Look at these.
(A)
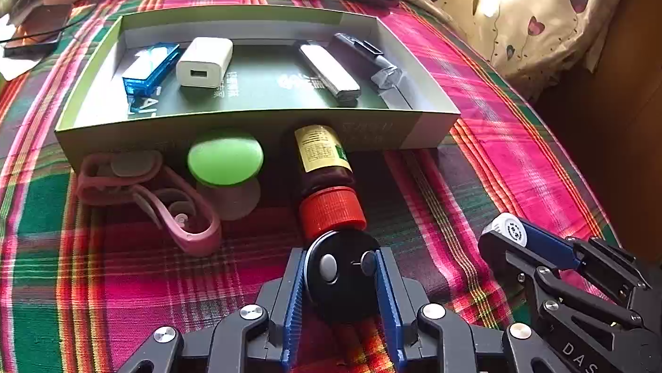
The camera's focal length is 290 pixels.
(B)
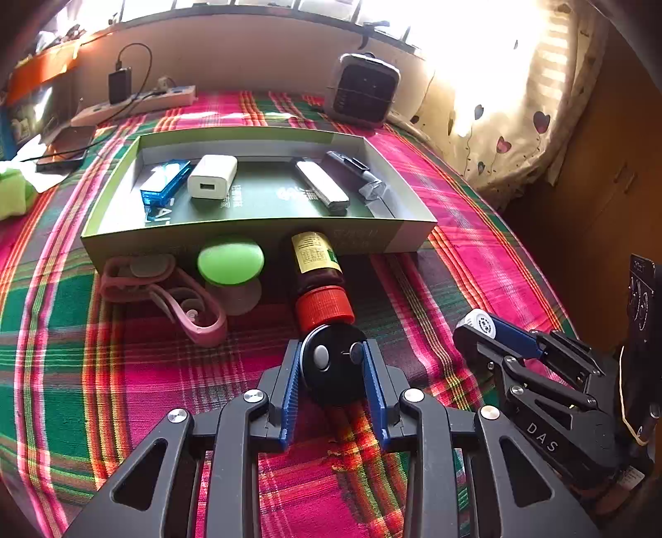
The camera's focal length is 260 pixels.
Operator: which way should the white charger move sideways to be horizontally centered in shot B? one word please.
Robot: Right
